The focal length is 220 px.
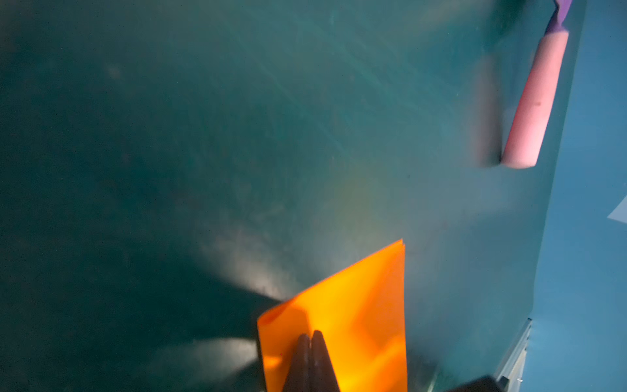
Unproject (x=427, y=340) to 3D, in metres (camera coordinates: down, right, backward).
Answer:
(0.098, 0.095, -0.177)

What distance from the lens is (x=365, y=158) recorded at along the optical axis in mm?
104

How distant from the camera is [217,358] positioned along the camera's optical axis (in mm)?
75

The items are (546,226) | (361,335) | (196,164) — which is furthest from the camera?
(546,226)

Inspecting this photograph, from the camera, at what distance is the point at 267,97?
7.3 cm

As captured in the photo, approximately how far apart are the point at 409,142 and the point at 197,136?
108 millimetres

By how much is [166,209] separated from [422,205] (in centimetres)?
13.7

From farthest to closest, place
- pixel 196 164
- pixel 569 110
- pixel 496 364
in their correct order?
1. pixel 569 110
2. pixel 496 364
3. pixel 196 164

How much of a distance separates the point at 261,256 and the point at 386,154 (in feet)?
0.256

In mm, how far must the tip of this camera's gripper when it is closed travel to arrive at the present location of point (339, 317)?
21

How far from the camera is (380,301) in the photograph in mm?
128

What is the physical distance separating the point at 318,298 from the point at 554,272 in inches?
23.95

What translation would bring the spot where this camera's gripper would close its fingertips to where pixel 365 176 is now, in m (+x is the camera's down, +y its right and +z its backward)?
(-0.066, 0.028, -0.012)

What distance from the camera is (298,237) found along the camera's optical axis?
8.8cm

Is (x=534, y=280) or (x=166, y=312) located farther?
(x=534, y=280)

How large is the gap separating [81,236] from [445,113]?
17.9 cm

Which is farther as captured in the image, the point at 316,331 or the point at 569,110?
the point at 569,110

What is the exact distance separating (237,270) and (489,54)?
22.7 cm

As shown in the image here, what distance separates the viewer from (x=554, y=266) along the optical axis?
44.4 cm

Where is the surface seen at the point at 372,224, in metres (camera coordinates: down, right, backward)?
(0.007, 0.032, -0.114)

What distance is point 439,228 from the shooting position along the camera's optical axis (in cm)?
15.9

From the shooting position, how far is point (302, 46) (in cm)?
7.7

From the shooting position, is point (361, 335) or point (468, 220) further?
point (468, 220)

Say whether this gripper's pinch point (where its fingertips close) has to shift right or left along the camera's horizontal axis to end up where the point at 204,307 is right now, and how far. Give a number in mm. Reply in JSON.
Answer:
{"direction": "left", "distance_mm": 33}

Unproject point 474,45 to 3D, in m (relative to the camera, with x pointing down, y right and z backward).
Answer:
(-0.106, 0.113, -0.150)

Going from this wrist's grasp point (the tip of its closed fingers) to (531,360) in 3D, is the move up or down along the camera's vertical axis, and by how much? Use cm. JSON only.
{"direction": "down", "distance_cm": 27.1}

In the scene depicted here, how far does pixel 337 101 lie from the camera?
8.9 cm
